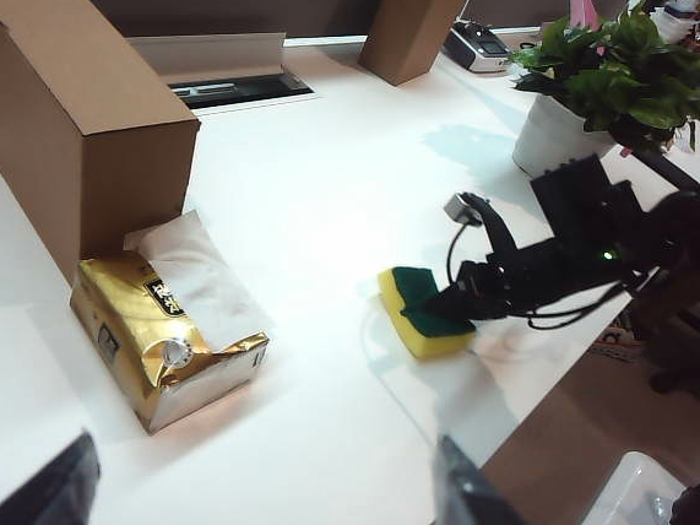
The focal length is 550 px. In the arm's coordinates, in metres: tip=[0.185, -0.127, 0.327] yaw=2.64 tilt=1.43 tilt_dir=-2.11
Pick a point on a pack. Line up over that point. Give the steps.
Pack: at (166, 339)
Spot straight below the gripper: below the picture
Error right in the picture ≈ -0.044 m
Error up in the picture ≈ 0.224 m
Picture right, in the arm's axes = (cos(yaw), sin(yaw)) = (cos(2.64), sin(2.64)) = (-0.877, 0.481)
Picture up, in the arm's axes = (-sin(yaw), cos(yaw)) = (-0.481, -0.877)
Move = error right * picture right + error up * picture up = -0.044 * (-0.877, 0.481) + 0.224 * (-0.481, -0.877) = (-0.069, -0.218) m
Goal = tip + move = (0.185, -0.127) + (-0.069, -0.218) = (0.116, -0.345) m
Length of the move = sqrt((-0.069)^2 + (-0.218)^2) = 0.229 m
Lined up before the move (within 0.02 m)? 0.229 >= 0.02, so no
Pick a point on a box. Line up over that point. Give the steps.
Box: at (75, 114)
Spot straight below the gripper: below the picture
Error right in the picture ≈ -0.135 m
Error up in the picture ≈ 0.301 m
Picture right, in the arm's axes = (cos(yaw), sin(yaw)) = (cos(2.64), sin(2.64)) = (-0.877, 0.481)
Picture up, in the arm's axes = (-sin(yaw), cos(yaw)) = (-0.481, -0.877)
Move = error right * picture right + error up * picture up = -0.135 * (-0.877, 0.481) + 0.301 * (-0.481, -0.877) = (-0.026, -0.329) m
Goal = tip + move = (0.185, -0.127) + (-0.026, -0.329) = (0.159, -0.456) m
Length of the move = sqrt((-0.026)^2 + (-0.329)^2) = 0.330 m
Lined up before the move (within 0.02 m)? 0.330 >= 0.02, so no
